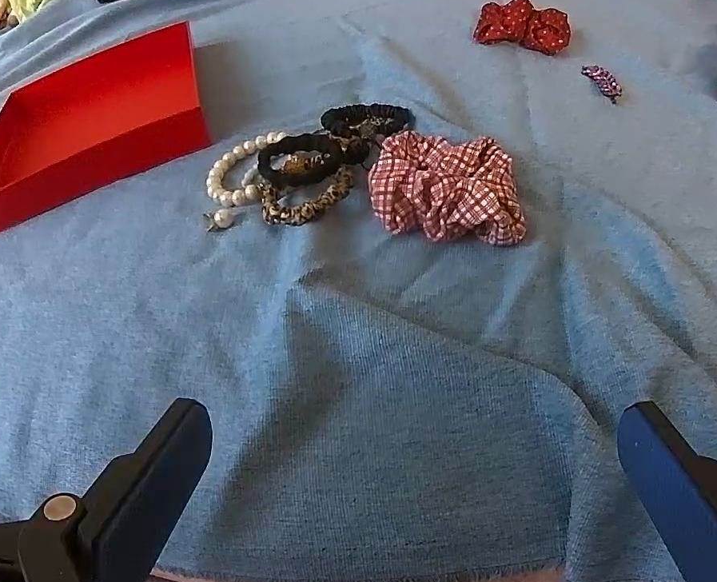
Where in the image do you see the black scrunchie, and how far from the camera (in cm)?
[300, 161], 29.6 cm

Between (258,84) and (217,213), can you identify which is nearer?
(217,213)

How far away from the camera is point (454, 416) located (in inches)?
7.71

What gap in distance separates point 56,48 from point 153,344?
1.970 feet

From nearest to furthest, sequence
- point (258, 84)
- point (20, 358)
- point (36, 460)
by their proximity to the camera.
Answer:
point (36, 460)
point (20, 358)
point (258, 84)

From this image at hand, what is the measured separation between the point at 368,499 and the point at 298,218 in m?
0.15

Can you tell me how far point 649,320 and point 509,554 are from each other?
11.7 cm

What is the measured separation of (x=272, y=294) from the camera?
0.24m

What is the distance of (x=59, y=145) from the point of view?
396 millimetres

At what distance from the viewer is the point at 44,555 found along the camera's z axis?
58 mm

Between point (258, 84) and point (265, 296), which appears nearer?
point (265, 296)

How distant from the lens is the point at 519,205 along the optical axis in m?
0.24

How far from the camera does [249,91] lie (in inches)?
15.88

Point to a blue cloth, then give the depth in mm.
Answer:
(425, 350), 209 mm

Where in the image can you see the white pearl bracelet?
(239,177)

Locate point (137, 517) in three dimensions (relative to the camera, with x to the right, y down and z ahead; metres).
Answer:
(-0.041, 0.041, 0.077)

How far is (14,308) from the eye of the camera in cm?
27.0

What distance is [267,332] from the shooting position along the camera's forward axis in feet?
0.73

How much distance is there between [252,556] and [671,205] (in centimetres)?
29.2

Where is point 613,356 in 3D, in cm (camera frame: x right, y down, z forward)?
(10.5, 2.9, 18.3)
